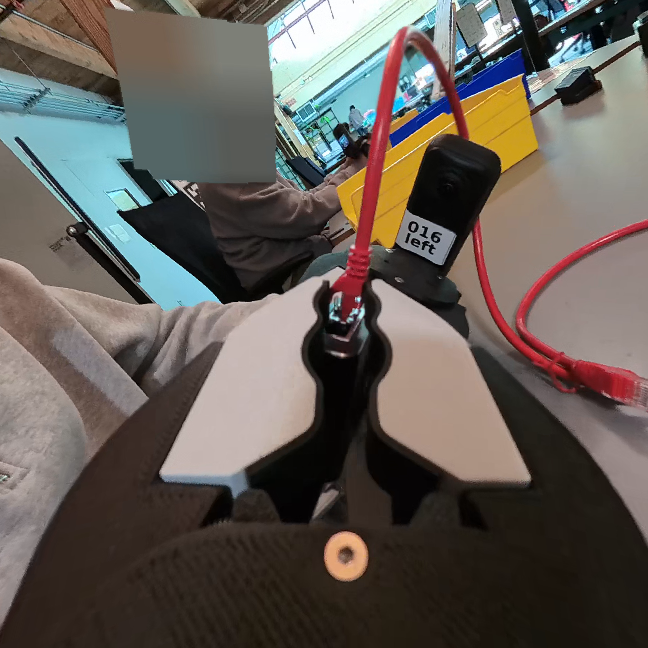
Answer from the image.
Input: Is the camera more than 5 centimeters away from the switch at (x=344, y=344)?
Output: yes
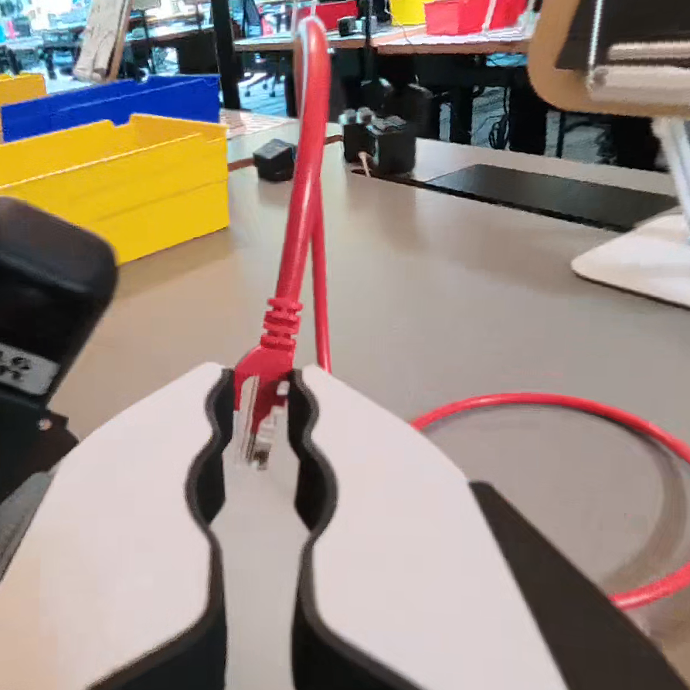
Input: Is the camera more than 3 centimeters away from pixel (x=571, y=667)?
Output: yes
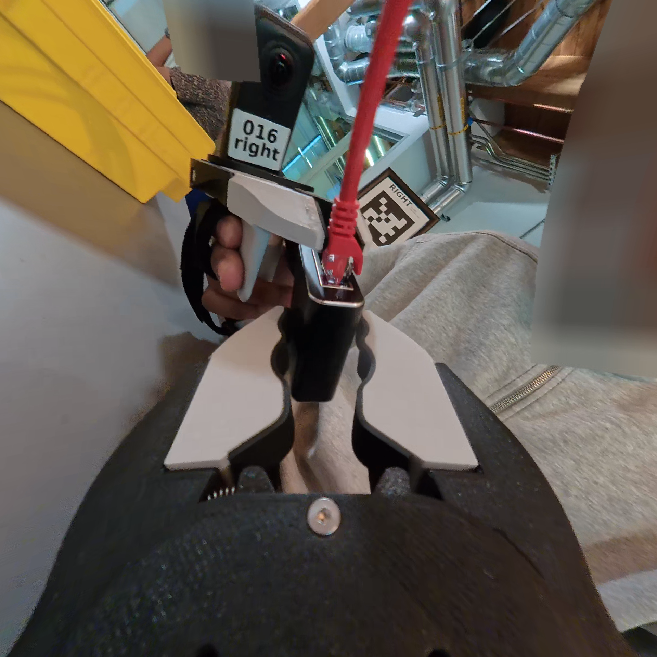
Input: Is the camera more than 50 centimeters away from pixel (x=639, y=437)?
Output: no
